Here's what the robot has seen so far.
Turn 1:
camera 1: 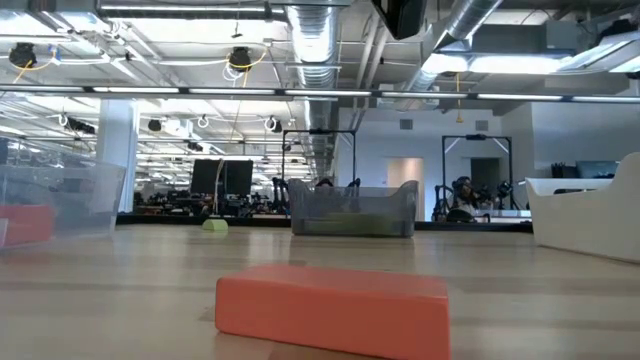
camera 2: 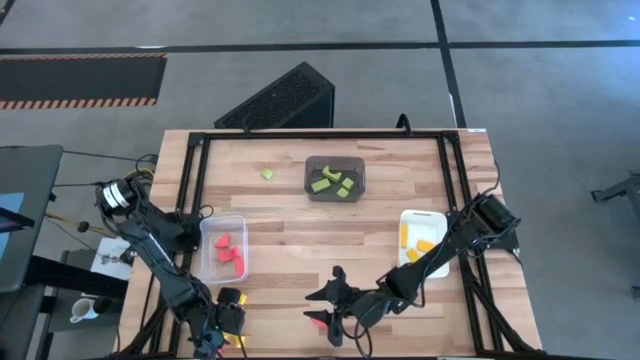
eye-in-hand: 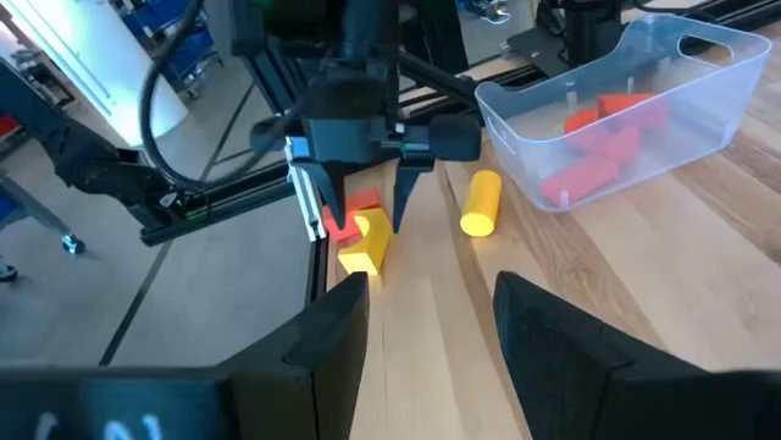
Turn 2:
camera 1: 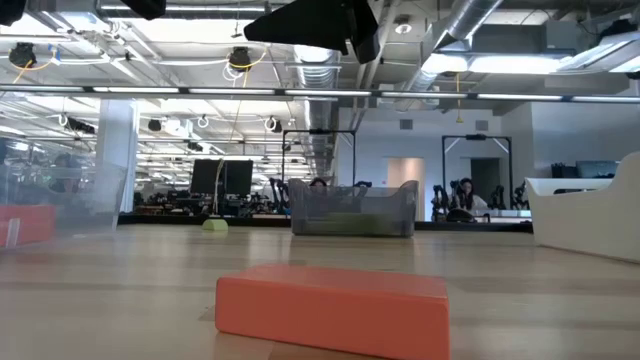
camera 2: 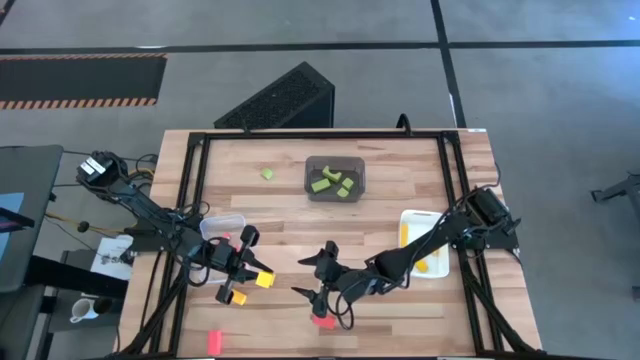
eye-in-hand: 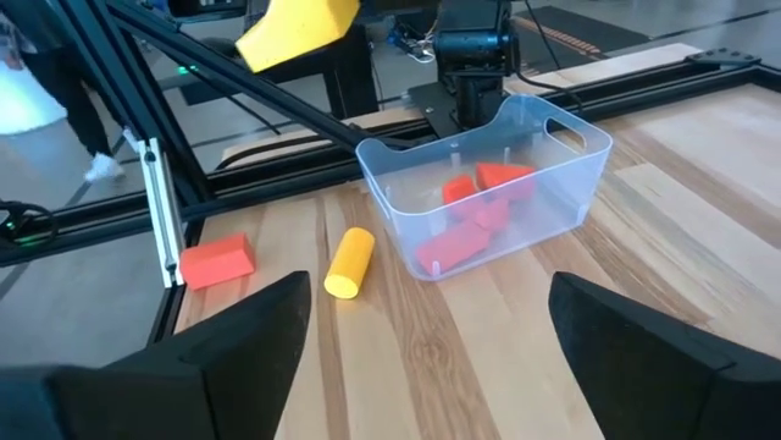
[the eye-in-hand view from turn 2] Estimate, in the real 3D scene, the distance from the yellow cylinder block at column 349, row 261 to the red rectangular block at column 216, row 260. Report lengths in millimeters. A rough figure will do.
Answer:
128 mm
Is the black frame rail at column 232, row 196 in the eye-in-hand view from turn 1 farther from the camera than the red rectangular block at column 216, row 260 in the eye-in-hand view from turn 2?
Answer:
yes
